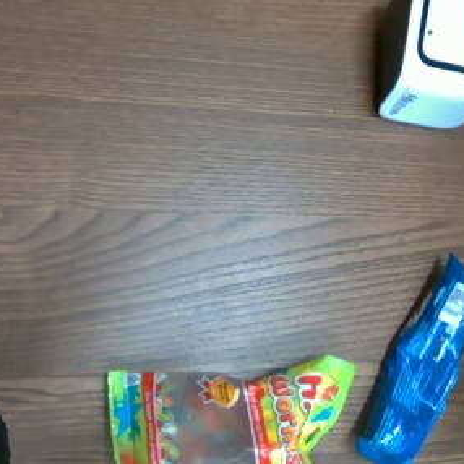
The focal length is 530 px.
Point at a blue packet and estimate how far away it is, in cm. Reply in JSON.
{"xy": [422, 383], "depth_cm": 41.3}
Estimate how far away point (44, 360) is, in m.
0.373
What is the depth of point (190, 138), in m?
0.433
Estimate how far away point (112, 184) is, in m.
0.409
